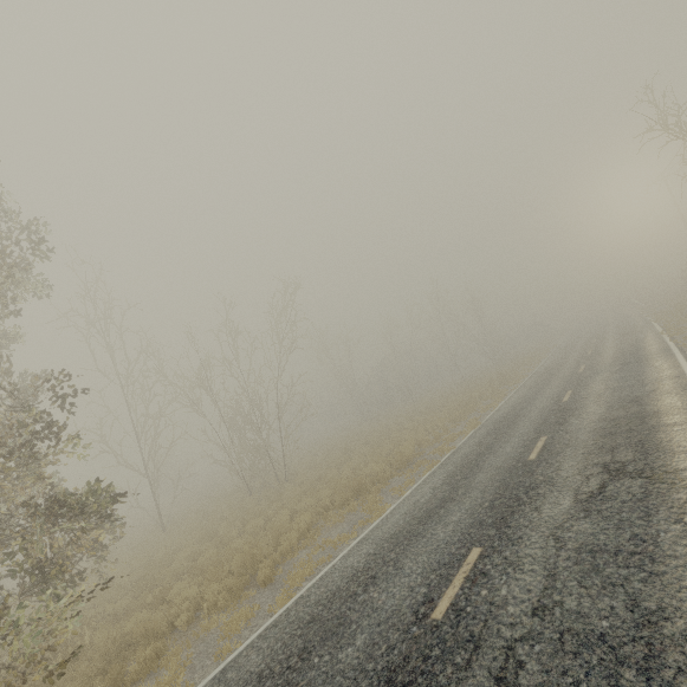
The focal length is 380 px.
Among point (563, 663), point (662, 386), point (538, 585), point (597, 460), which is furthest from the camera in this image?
point (662, 386)

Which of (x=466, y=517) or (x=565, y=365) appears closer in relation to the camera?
(x=466, y=517)

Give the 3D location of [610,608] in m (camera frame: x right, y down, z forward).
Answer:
(3.03, 3.02, 4.23)

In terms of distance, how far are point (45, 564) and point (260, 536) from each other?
7.31 metres

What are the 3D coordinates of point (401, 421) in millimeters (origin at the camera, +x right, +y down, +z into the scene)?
(4256, 5869, 27739)

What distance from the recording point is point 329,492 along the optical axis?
48.9ft

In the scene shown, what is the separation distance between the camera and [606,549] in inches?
207

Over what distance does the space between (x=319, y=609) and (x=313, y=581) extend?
4.68ft

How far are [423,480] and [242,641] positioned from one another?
6.80 m

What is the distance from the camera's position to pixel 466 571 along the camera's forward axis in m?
5.93

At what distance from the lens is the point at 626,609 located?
4147 millimetres

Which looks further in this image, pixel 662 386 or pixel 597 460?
pixel 662 386

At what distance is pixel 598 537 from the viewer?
556 centimetres

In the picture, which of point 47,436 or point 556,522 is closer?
point 556,522

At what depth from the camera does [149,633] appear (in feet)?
27.0

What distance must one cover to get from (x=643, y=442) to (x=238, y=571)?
10451 millimetres

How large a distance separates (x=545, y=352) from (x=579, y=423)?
2855 cm

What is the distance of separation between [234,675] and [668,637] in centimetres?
581

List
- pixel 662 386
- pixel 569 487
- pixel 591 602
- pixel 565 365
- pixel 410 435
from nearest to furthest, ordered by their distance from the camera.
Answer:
pixel 591 602
pixel 569 487
pixel 662 386
pixel 410 435
pixel 565 365

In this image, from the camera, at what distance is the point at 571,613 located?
4.35 metres

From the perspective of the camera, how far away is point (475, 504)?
8.33 metres

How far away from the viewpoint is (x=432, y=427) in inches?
850

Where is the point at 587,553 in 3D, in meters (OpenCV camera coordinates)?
(3.43, 2.99, 5.29)
